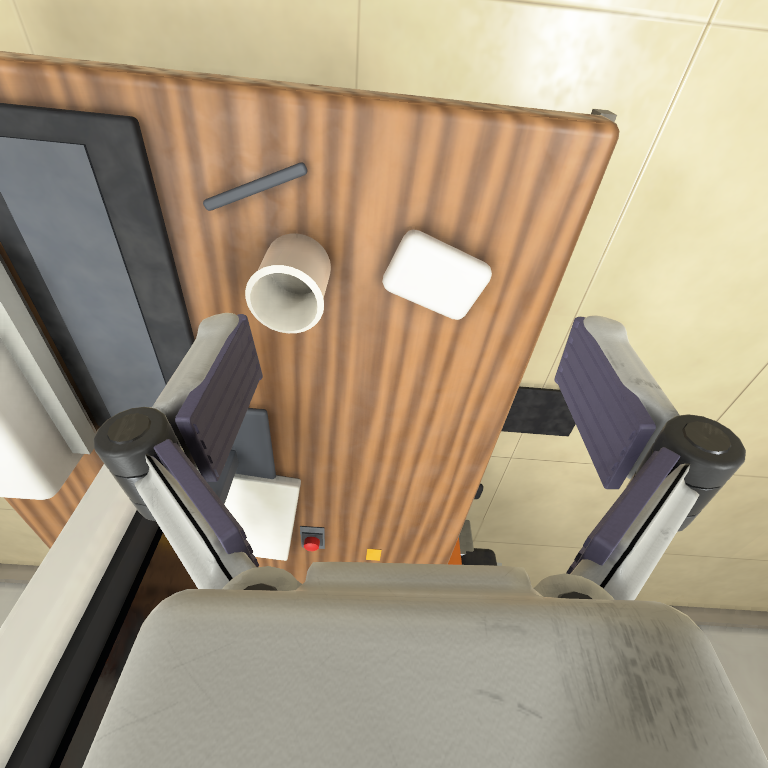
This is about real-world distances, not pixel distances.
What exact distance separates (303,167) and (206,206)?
134 mm

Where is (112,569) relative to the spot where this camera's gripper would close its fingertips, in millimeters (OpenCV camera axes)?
(-275, 195, 288)

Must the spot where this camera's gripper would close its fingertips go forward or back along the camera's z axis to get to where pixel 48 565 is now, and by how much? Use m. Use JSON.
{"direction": "forward", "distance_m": 0.257}

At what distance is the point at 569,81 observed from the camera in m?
1.067

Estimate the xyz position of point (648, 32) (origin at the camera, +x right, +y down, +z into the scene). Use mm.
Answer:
(616, -819, 1001)

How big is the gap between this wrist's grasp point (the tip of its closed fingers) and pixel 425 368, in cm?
57.8

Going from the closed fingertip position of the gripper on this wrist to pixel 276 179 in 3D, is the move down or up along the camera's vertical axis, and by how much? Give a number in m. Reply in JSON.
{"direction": "up", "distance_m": 0.230}

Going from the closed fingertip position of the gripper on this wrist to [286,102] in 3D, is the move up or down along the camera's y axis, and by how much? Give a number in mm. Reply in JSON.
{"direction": "up", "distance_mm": 294}

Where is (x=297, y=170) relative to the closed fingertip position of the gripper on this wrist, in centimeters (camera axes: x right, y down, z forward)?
(-10.8, -23.7, 36.4)

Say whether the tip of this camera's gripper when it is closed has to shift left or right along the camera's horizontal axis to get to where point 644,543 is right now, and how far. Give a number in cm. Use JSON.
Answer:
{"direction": "right", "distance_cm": 4.0}

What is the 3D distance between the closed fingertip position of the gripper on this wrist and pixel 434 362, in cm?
57.1

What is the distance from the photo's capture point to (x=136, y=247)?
0.562 m

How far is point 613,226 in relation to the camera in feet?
4.280

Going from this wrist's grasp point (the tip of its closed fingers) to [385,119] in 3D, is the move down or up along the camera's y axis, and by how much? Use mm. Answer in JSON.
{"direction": "up", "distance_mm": 280}

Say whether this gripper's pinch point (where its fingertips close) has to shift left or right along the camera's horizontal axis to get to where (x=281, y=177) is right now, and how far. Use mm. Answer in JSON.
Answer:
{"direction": "left", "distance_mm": 128}

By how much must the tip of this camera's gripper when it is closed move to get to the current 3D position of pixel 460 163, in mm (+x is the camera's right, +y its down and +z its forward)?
(82, -246, 366)

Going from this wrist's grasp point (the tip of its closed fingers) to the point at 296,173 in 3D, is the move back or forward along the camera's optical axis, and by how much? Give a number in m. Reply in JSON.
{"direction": "forward", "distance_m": 0.367}

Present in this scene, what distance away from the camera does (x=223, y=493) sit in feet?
2.564
